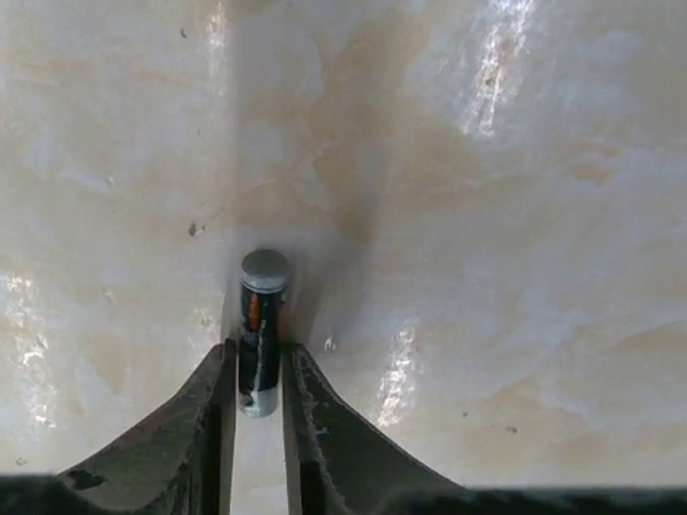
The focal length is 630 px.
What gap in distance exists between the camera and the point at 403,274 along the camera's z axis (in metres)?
0.135

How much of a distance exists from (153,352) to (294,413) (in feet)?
0.214

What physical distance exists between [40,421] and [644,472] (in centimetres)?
16.2

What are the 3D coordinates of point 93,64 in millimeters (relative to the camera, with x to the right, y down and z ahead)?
(-45, -35, 110)

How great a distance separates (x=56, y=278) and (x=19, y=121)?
3.8 cm

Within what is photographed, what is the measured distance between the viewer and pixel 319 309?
14.1cm

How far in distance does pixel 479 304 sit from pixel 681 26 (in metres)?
0.063

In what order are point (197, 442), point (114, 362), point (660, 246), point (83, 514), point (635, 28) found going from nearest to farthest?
point (83, 514)
point (197, 442)
point (635, 28)
point (660, 246)
point (114, 362)

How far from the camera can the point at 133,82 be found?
11.2 cm

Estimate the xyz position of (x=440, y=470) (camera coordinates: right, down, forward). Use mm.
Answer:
(26, 58, 172)

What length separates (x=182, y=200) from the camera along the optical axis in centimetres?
12.6

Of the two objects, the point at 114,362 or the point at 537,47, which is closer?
the point at 537,47

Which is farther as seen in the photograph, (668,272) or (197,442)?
(668,272)

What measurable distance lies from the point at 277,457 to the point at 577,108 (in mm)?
116

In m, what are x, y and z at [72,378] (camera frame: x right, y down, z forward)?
(-0.071, 0.032, 0.157)

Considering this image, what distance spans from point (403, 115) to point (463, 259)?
0.113 ft

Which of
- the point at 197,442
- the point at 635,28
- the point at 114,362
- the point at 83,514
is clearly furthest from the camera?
the point at 114,362

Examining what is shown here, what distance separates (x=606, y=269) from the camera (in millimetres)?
134

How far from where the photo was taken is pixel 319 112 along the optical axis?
11.5 centimetres

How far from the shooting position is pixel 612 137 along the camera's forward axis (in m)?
0.118

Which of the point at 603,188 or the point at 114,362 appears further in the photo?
the point at 114,362

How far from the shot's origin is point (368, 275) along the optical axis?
0.446 feet

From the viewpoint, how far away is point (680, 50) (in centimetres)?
10.9
